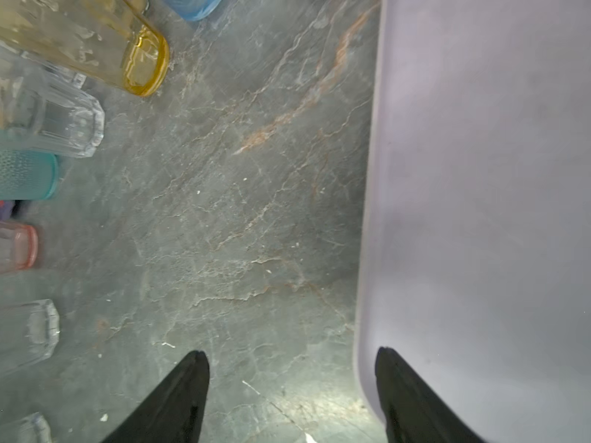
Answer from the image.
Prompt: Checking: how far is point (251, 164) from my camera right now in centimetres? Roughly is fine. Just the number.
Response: 18

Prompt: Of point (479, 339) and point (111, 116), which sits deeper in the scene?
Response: point (111, 116)

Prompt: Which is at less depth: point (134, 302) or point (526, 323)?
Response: point (526, 323)

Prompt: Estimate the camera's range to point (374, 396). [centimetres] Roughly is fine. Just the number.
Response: 14

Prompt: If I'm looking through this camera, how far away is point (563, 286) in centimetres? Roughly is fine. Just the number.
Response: 11

